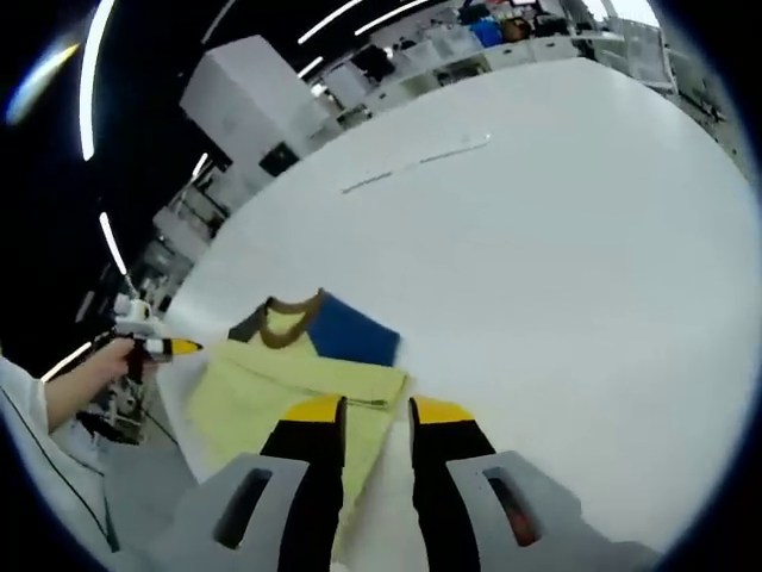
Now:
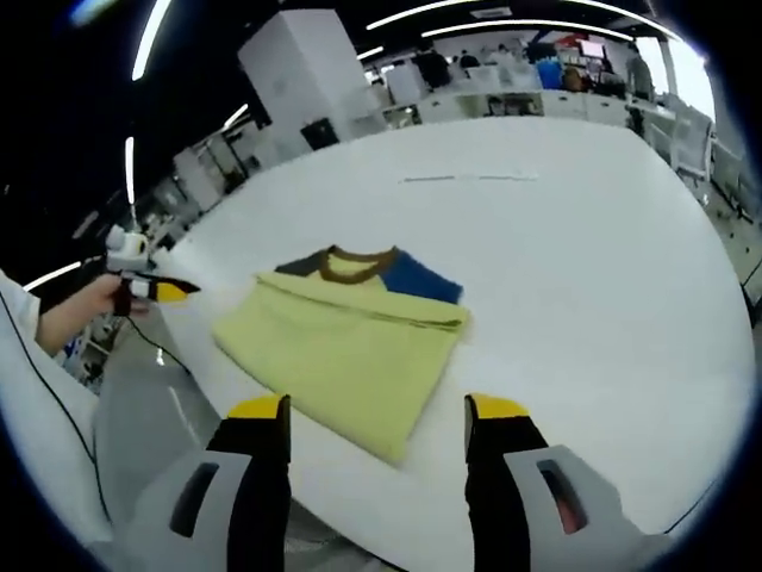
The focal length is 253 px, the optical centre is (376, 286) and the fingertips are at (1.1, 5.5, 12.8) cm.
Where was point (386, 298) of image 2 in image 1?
[312, 366]
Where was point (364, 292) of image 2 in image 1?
[294, 360]
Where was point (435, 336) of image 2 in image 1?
[367, 414]
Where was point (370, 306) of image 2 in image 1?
[300, 382]
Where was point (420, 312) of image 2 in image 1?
[347, 382]
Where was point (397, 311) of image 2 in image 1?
[324, 385]
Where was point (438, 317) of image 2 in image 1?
[366, 395]
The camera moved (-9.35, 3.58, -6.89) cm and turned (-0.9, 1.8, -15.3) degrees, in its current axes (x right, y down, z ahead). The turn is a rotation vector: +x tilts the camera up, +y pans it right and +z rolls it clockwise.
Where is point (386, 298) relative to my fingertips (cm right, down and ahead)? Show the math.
Match in image 1: (312, 366)
Lens distortion: small
Corrected for the turn = (312, 366) rotated by (0.9, -1.8, 15.3) degrees = (285, 342)
Parallax in x = 285 - 386 = -101 px
Pixels from centre = 285 - 376 = -91 px
Depth = (focal length * move right - pixels from centre * move ahead) / parallax = (253 * (-9.35) - (-91) * (-6.89)) / (-101) = (-2365.55 - 626.99) / (-101) = -2992.54 / (-101) = 29.6 cm
Right of the camera = (x - centre x) * depth / focal length = (386 - 376) * 29.6 / 253 = 1.2 cm
Down from the camera = (y - centre y) * depth / focal length = (298 - 286) * 29.6 / 253 = 1.4 cm
From the fingertips = (right, down, depth) - fingertips = (1.2, 1.4, 29.6) - (1.1, 5.5, 12.8) = (0.1, -4.1, 16.8) cm
Is that point where the fingertips would close? no
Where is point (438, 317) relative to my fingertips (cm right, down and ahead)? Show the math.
Match in image 1: (366, 395)
Lens distortion: small
Corrected for the turn = (366, 395) rotated by (0.9, -1.8, 15.3) degrees = (330, 383)
Parallax in x = 330 - 438 = -108 px
Pixels from centre = 330 - 376 = -46 px
Depth = (focal length * move right - pixels from centre * move ahead) / parallax = (253 * (-9.35) - (-46) * (-6.89)) / (-108) = (-2365.55 - 316.94) / (-108) = -2682.49 / (-108) = 24.8 cm
Right of the camera: about 6.3 cm
Down from the camera: about 3.1 cm
From the fingertips = (right, down, depth) - fingertips = (6.3, 3.1, 24.8) - (1.1, 5.5, 12.8) = (5.2, -2.4, 12.0) cm
Is that point where the fingertips would close? no
